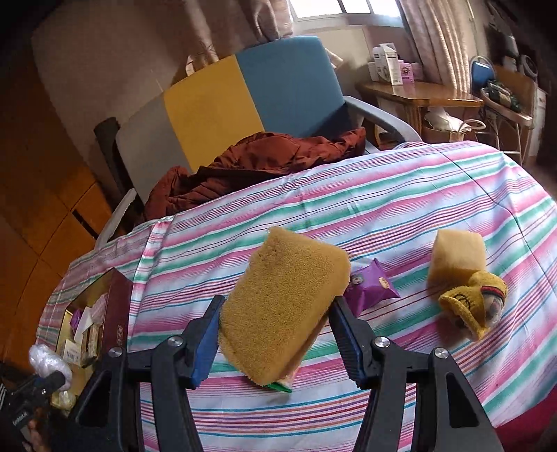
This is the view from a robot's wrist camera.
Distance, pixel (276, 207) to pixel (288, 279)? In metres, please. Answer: About 0.264 m
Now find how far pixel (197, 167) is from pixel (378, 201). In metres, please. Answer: About 0.855 m
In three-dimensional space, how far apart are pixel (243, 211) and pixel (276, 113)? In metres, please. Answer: About 0.620 m
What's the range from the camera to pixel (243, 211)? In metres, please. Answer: About 0.388 m
